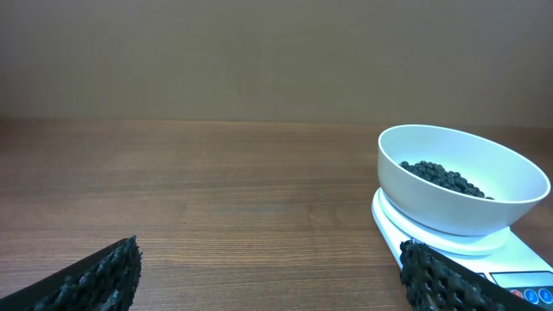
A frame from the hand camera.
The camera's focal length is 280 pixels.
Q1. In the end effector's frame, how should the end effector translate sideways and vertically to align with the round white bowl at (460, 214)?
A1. Right 171mm, down 91mm.

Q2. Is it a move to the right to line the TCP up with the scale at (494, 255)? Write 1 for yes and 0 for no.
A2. 1

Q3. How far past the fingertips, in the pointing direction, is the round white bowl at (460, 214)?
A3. ~138mm.

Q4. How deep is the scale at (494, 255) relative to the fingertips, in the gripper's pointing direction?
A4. ~145mm.

